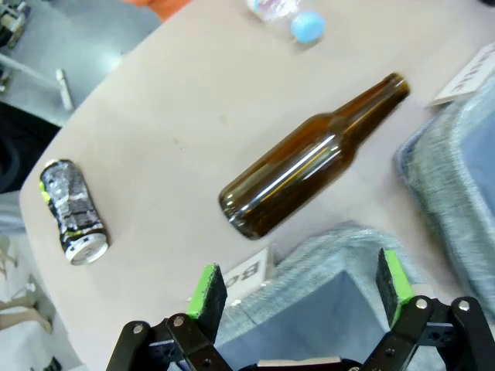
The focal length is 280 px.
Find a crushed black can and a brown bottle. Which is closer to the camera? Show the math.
Crushed black can: pixel (72, 211), depth ≈ 28.4 cm
Brown bottle: pixel (309, 158), depth ≈ 20.9 cm
Depths: 20.9 < 28.4
Closer: brown bottle
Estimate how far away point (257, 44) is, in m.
0.286
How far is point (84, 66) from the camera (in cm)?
153.8
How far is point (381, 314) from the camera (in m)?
0.222
